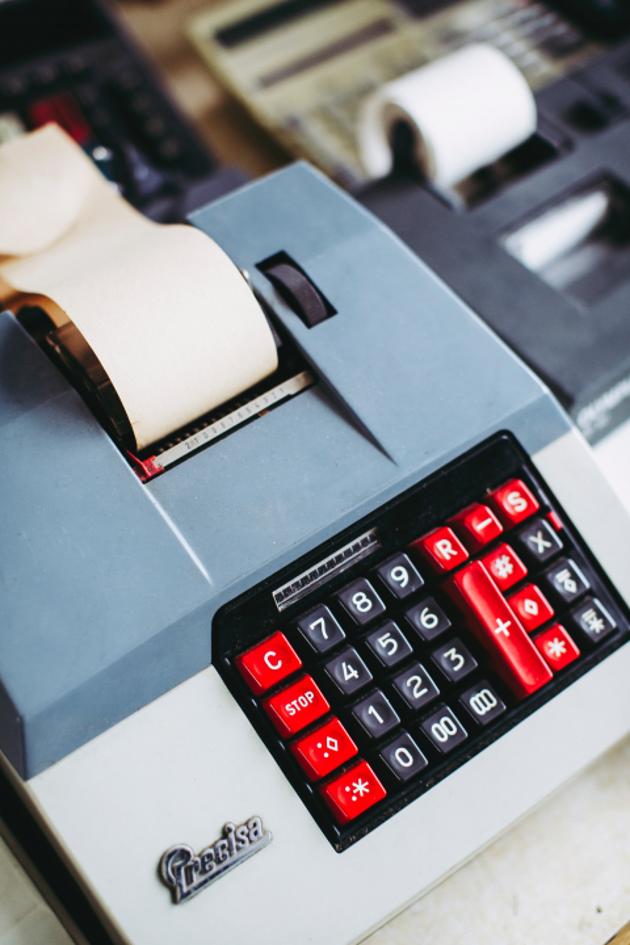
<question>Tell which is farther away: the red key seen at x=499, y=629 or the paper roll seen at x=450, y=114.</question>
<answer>The paper roll</answer>
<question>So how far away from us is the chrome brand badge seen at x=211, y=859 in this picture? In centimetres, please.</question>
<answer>Roughly 28.4 centimetres</answer>
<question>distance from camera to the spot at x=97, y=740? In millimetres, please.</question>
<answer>Roughly 282 millimetres</answer>
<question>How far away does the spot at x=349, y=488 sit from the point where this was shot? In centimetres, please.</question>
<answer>Roughly 30.7 centimetres</answer>
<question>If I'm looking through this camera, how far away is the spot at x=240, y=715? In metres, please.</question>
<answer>Roughly 0.293 metres</answer>
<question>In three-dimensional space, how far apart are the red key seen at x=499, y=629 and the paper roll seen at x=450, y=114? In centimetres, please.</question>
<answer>Roughly 21.1 centimetres</answer>
